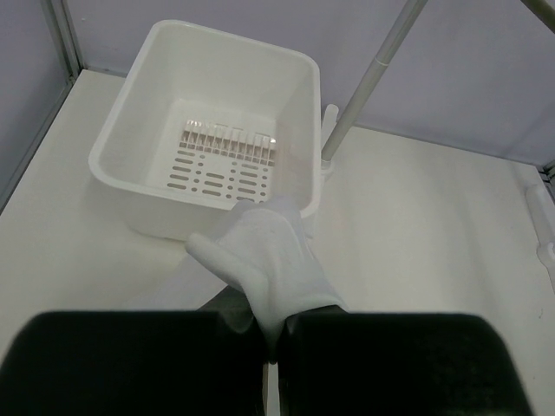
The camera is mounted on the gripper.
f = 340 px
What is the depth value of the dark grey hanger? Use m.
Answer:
not in the image
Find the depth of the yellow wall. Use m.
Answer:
not visible
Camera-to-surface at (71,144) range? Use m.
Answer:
0.576 m
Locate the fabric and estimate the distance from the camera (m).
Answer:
(264,251), 0.132 m
